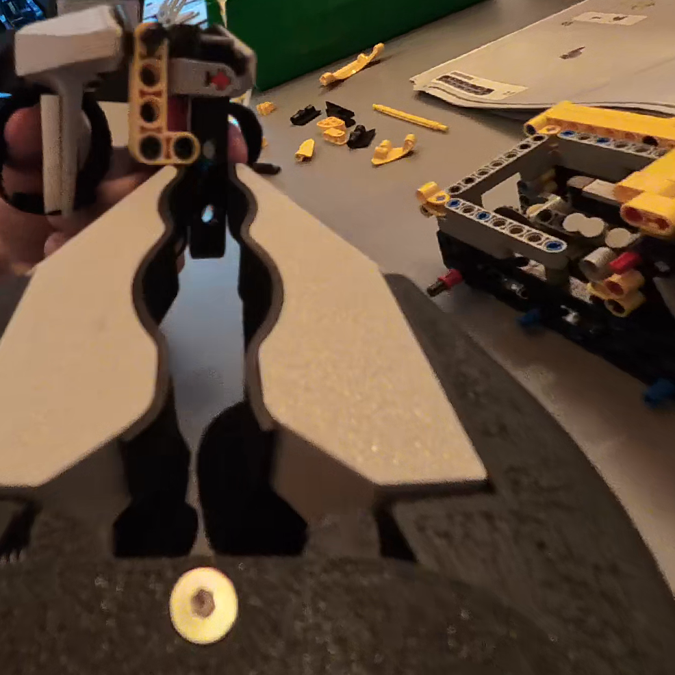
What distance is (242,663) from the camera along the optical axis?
0.170 ft

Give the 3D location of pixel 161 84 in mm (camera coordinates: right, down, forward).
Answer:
(-40, -58, 112)

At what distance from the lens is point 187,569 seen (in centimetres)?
5.6

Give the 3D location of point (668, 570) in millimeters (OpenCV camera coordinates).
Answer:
(80, 55, 181)

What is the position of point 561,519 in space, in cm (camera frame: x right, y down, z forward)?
(2.2, 1.8, 7.2)

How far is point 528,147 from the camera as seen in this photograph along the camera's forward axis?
0.265 m

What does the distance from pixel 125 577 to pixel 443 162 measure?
0.340 metres

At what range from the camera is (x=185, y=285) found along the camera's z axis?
0.325 meters

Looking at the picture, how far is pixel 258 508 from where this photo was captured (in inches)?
8.32

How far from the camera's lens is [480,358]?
89 mm

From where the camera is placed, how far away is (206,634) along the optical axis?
0.056m

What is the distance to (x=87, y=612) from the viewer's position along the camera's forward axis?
0.051m

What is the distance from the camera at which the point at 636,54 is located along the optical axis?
1.244 ft
